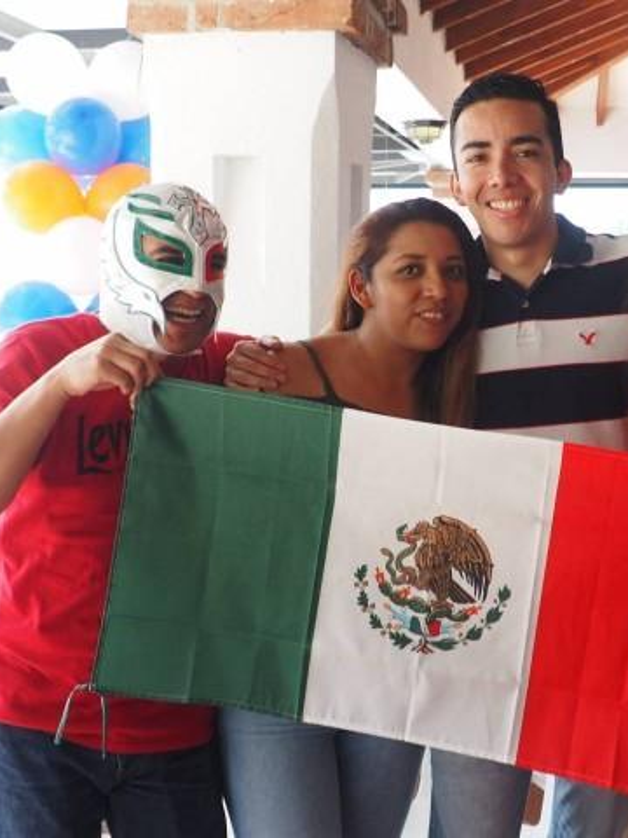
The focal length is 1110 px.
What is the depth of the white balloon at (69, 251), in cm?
420.3
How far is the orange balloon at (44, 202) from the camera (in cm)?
420.3
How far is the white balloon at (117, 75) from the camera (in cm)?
431.2
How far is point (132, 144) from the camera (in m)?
4.363
